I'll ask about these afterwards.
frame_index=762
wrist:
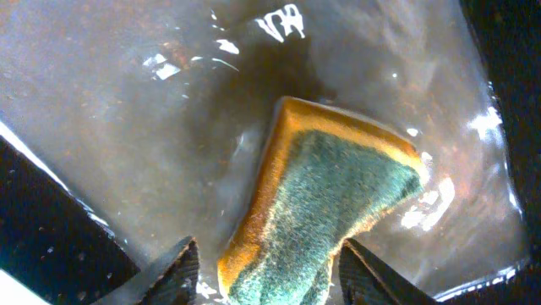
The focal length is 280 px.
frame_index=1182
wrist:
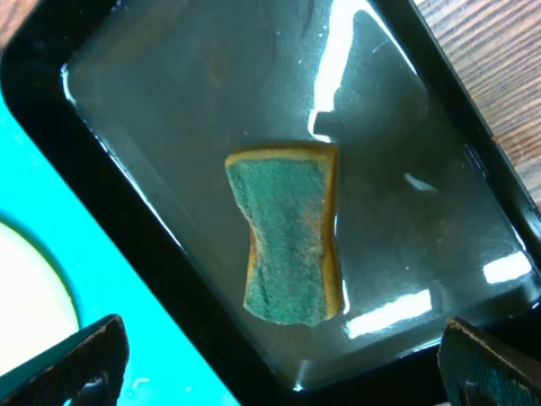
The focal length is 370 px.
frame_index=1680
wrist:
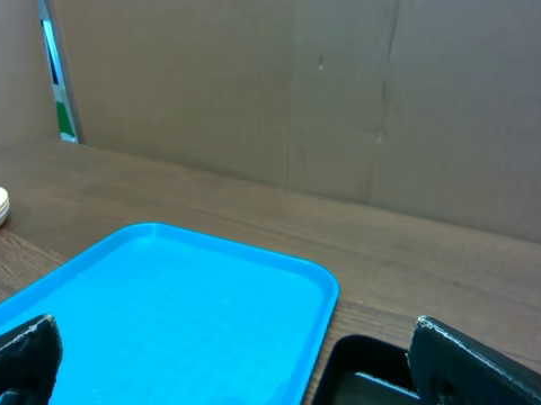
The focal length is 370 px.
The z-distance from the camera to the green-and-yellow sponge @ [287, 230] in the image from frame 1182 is 18.9cm.
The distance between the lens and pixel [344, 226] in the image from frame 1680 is 57.3cm.
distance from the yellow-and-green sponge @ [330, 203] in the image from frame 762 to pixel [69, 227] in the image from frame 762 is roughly 11.3cm
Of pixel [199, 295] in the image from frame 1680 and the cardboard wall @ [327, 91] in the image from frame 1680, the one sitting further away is the cardboard wall @ [327, 91] in the image from frame 1680.
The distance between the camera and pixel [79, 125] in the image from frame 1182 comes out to 22.6cm.
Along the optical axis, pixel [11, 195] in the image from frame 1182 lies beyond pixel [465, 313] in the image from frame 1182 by 7.2cm.
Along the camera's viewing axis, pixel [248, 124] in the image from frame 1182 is 20.1cm out.
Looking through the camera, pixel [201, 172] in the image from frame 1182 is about 21.8cm away.
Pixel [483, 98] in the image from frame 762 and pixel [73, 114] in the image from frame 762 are 16.4cm apart.
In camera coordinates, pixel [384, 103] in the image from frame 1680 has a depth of 57.5cm.
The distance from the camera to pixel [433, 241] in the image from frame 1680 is 54.2cm.
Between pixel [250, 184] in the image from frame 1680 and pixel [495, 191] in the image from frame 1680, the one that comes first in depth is pixel [495, 191] in the image from frame 1680.
